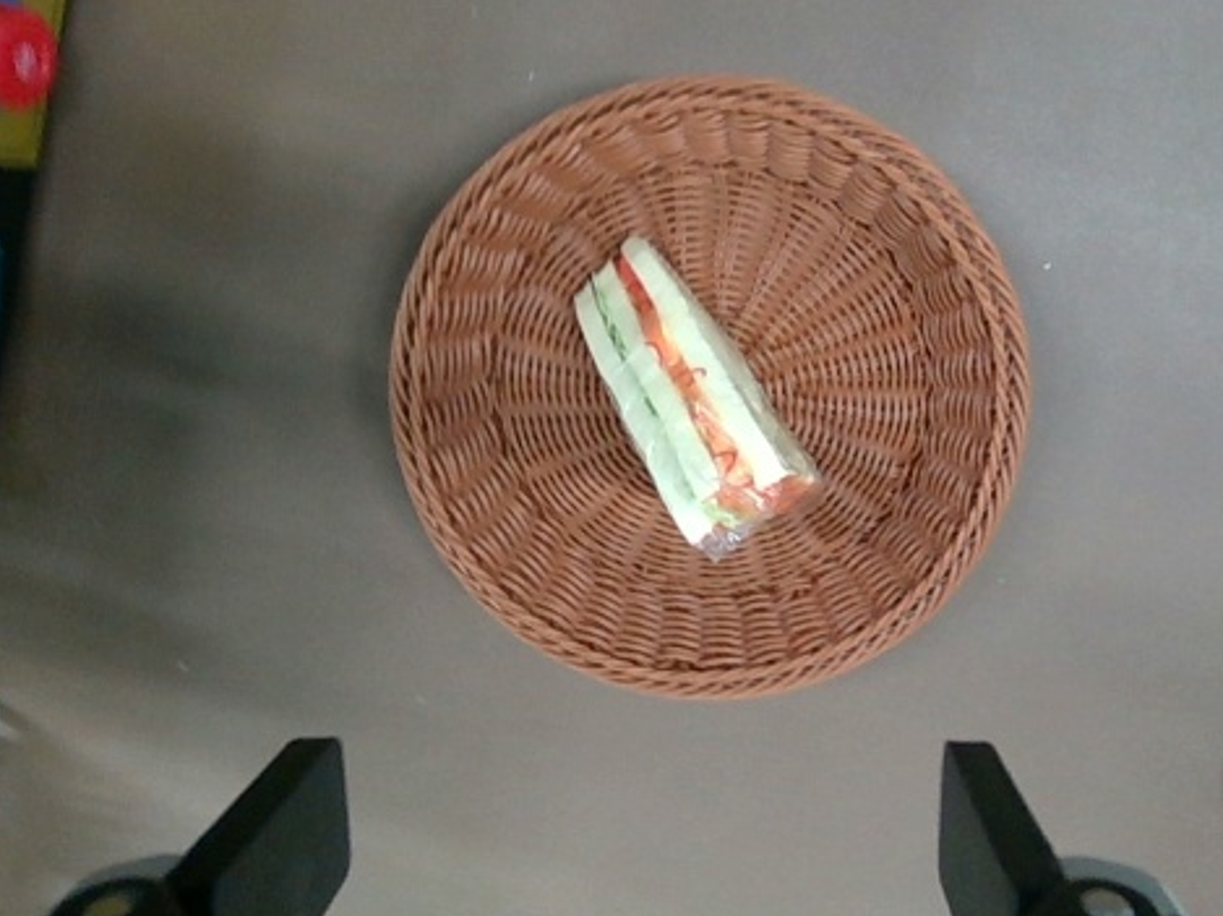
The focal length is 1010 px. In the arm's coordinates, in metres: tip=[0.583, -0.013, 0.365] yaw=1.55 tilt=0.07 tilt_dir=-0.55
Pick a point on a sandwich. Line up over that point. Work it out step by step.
Sandwich: at (687, 421)
Spot straight below the gripper: (714, 421)
Error right in the image ~ -0.011 m
Error up in the image ~ 0.000 m
Image right, in the arm's axes = (cos(yaw), sin(yaw)) = (cos(1.55), sin(1.55)) = (0.021, 1.000)
Image up, in the arm's axes = (-sin(yaw), cos(yaw)) = (-1.000, 0.021)
Move = error right * image right + error up * image up = -0.011 * (0.021, 1.000) + 0.000 * (-1.000, 0.021) = (0.000, -0.011) m
New position = tip + move = (0.583, -0.013) + (0.000, -0.011) = (0.583, -0.024) m
Distance to move = sqrt(0.000**2 + (-0.011)**2) = 0.011 m
Already lined up (within 0.02 m)? 0.011 < 0.02, so yes
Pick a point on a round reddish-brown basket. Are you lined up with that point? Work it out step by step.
Round reddish-brown basket: at (486, 497)
Spot straight below the gripper: (714, 421)
Error right in the image ~ -0.118 m
Error up in the image ~ -0.056 m
Image right, in the arm's axes = (cos(yaw), sin(yaw)) = (cos(1.55), sin(1.55)) = (0.021, 1.000)
Image up, in the arm's axes = (-sin(yaw), cos(yaw)) = (-1.000, 0.021)
Move = error right * image right + error up * image up = -0.118 * (0.021, 1.000) + (-0.056) * (-1.000, 0.021) = (0.054, -0.119) m
New position = tip + move = (0.583, -0.013) + (0.054, -0.119) = (0.637, -0.132) m
Distance to move = sqrt(0.054**2 + (-0.119)**2) = 0.131 m
Lined up (within 0.02 m)? 0.131 >= 0.02, so no
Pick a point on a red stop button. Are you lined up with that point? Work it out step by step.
Red stop button: at (9, 56)
Spot straight below the gripper: (714, 421)
Error right in the image ~ -0.283 m
Error up in the image ~ 0.147 m
Image right, in the arm's axes = (cos(yaw), sin(yaw)) = (cos(1.55), sin(1.55)) = (0.021, 1.000)
Image up, in the arm's axes = (-sin(yaw), cos(yaw)) = (-1.000, 0.021)
Move = error right * image right + error up * image up = -0.283 * (0.021, 1.000) + 0.147 * (-1.000, 0.021) = (-0.153, -0.280) m
New position = tip + move = (0.583, -0.013) + (-0.153, -0.280) = (0.430, -0.293) m
Distance to move = sqrt((-0.153)**2 + (-0.280)**2) = 0.319 m
Lined up (within 0.02 m)? 0.319 >= 0.02, so no
